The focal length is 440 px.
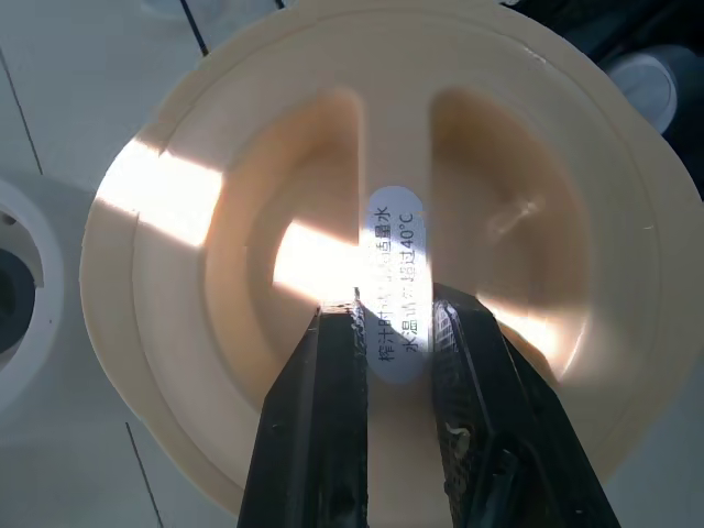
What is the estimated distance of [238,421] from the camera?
96 millimetres

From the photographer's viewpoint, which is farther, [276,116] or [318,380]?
[276,116]

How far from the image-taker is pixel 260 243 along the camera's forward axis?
0.381 ft

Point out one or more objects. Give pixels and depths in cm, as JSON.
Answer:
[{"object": "small white oval sticker", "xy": [395, 284], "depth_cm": 9.1}, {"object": "pale-yellow round lid", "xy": [220, 275], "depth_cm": 10.6}]

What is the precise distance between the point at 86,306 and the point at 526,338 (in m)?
0.108

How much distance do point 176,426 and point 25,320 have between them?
0.367ft

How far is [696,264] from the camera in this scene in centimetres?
9.7

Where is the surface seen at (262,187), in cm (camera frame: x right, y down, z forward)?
(-2.3, -2.0, 11.2)

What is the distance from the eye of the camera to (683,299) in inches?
3.79

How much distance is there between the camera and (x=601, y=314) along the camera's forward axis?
0.097 meters

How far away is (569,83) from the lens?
0.105 meters

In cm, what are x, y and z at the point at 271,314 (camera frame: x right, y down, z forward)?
(-2.1, 1.3, 11.5)

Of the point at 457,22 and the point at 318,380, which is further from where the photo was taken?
the point at 457,22

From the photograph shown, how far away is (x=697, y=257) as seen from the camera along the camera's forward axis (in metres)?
0.097

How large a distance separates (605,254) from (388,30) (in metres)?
0.075

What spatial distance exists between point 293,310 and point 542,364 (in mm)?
63

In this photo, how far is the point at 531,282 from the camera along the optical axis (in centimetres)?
11.1
